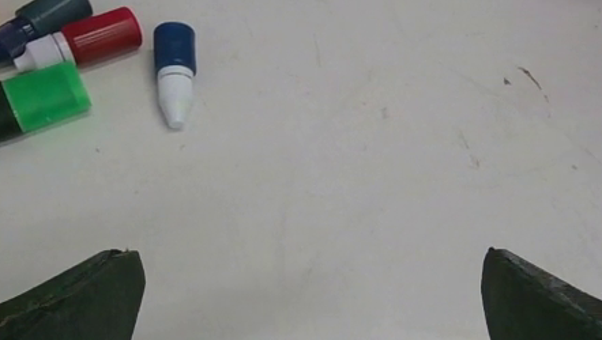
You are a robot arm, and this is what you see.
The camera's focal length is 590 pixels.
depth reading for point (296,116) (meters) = 0.299
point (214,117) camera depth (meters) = 0.292
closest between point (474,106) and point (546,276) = point (546,276)
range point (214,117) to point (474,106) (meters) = 0.138
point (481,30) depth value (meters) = 0.348
